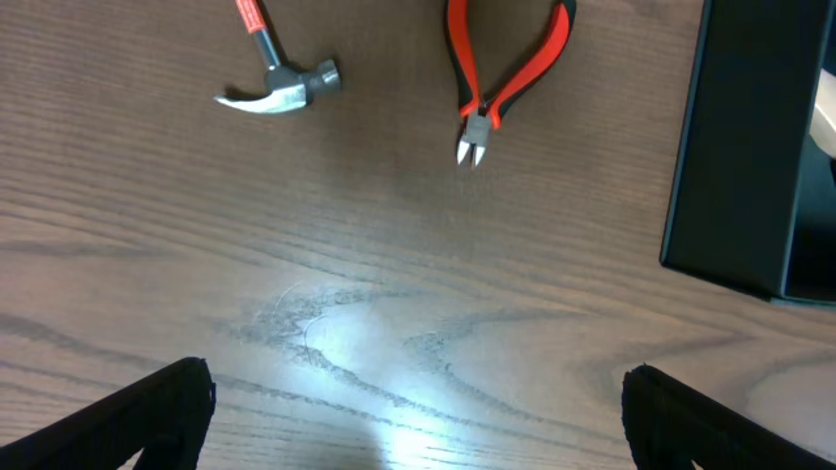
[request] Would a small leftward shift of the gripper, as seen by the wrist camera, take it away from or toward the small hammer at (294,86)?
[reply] Toward
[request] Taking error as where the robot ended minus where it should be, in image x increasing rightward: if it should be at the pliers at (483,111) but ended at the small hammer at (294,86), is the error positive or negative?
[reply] Negative
